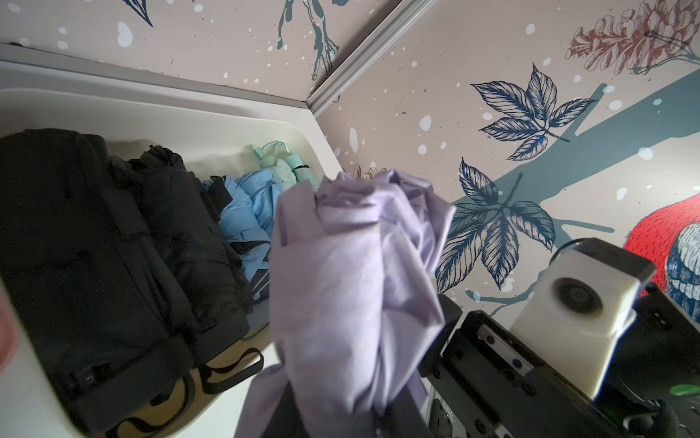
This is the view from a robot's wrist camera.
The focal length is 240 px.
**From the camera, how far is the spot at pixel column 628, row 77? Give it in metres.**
That's 0.450 metres.

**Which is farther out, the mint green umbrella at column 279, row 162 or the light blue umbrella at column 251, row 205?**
The mint green umbrella.

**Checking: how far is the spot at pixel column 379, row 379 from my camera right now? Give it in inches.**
Around 2.6 inches.

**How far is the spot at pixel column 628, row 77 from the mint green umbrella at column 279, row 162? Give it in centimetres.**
About 64.8 centimetres.

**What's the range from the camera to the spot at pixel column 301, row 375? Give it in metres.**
About 0.064 metres.

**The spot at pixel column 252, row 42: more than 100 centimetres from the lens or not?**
nope

